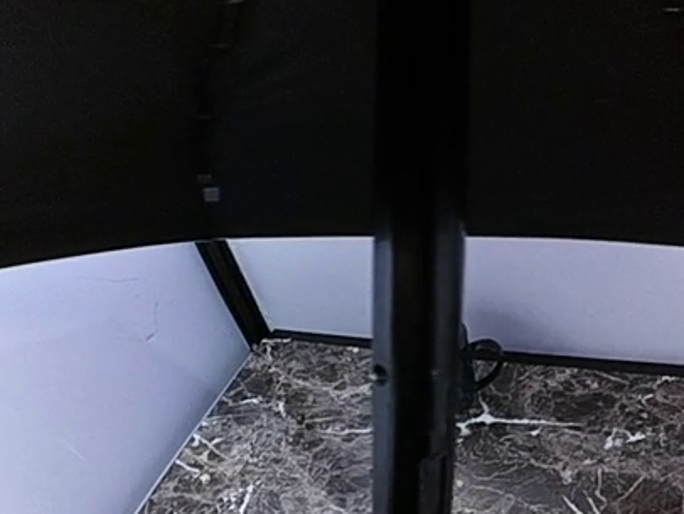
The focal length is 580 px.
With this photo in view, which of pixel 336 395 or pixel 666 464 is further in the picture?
pixel 336 395

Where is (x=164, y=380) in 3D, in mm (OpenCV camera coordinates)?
(-236, 157, 724)

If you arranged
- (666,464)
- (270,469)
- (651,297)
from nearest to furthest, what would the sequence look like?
(666,464), (651,297), (270,469)

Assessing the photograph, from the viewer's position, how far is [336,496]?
1.821 ft

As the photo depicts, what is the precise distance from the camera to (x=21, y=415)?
0.543 m

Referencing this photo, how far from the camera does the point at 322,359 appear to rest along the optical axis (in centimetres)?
74.4

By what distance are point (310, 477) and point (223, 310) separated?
12.48 inches

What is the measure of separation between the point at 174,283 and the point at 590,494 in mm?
563

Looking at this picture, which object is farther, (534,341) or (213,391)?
(213,391)

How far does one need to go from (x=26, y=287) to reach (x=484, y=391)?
515 millimetres

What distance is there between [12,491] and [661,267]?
713mm

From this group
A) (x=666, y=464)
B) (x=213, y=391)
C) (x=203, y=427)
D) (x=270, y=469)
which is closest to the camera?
(x=666, y=464)

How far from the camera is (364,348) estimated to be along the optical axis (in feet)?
2.432

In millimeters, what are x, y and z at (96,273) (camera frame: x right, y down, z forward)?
(-290, 16, 642)

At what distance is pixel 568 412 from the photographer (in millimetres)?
549

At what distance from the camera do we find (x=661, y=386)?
0.531 meters

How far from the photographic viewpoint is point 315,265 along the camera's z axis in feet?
2.394

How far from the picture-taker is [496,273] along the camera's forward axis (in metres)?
0.607

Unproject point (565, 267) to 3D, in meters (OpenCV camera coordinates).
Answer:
(0.228, 0.009, 0.560)

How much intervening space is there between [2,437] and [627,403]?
0.659 m

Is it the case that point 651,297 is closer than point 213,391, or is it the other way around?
point 651,297

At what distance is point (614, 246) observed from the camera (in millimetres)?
520

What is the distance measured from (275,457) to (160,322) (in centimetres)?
23.5
